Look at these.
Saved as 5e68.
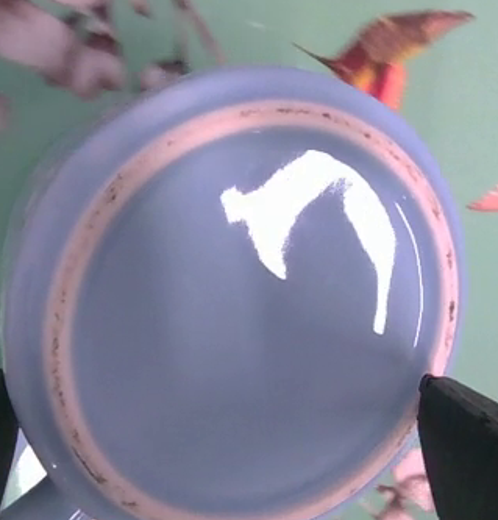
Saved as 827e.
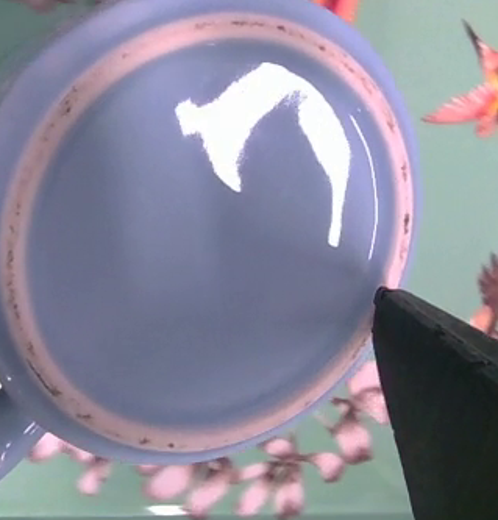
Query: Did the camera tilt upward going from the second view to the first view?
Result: yes
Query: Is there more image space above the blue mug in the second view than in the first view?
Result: no
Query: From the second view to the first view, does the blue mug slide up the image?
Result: no
